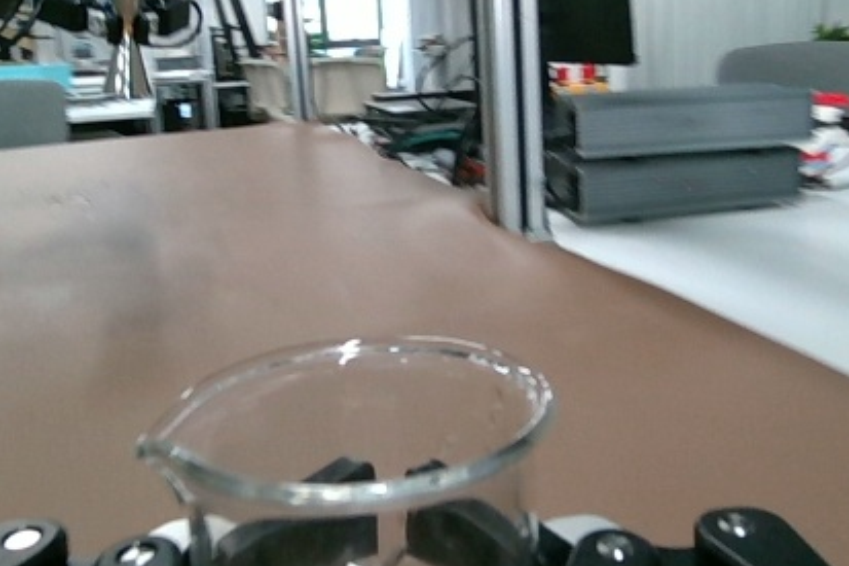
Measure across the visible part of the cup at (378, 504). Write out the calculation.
Real span ≈ 4.6 cm
Opposite edges: (181, 504), (523, 504)
Span in the image = 523 - 181 = 342 px
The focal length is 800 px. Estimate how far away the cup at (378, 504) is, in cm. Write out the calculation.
Distance = focal length · real span / span in the image = 800 · 4.6 / 342 = 10.8 cm
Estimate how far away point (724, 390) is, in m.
0.397
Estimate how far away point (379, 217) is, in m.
0.815
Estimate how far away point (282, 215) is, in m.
0.856
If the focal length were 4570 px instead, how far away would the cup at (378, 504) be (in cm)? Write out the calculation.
Distance = focal length · real span / span in the image = 4570 · 4.6 / 342 = 61.5 cm
